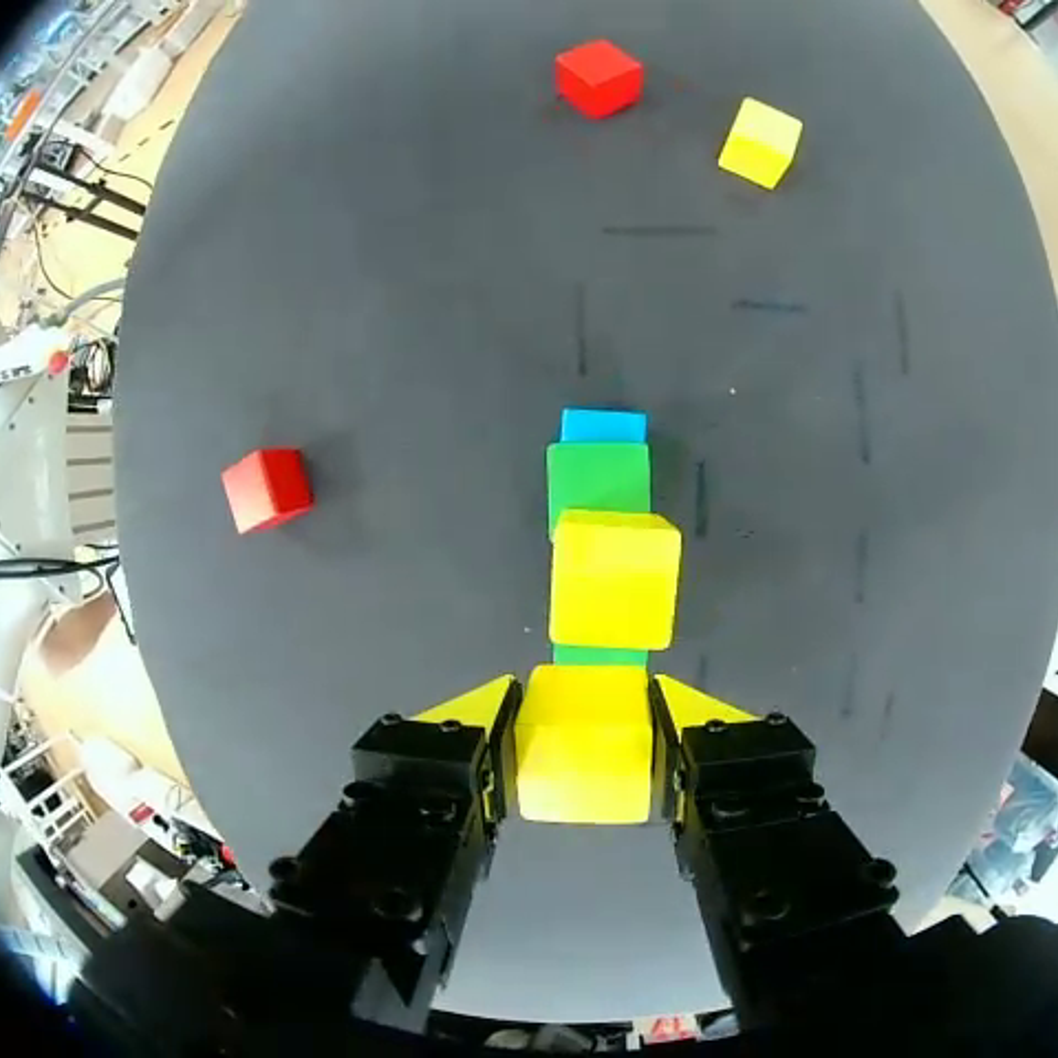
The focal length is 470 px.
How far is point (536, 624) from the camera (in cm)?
20.0
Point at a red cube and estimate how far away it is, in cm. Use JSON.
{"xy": [265, 486], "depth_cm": 16.0}
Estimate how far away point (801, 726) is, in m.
0.210
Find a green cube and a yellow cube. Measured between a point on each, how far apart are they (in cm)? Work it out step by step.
Green cube: at (589, 474), depth ≈ 13.4 cm
Yellow cube: at (759, 148), depth ≈ 15.3 cm
Difference in the image plane ≈ 17.1 cm
Depth difference = 15.3 - 13.4 = 1.9 cm
Straight-line distance = √(difference in the image plane² + depth difference²) = √(17.1² + 1.9²) = 17.2 cm
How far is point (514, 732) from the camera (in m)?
0.089
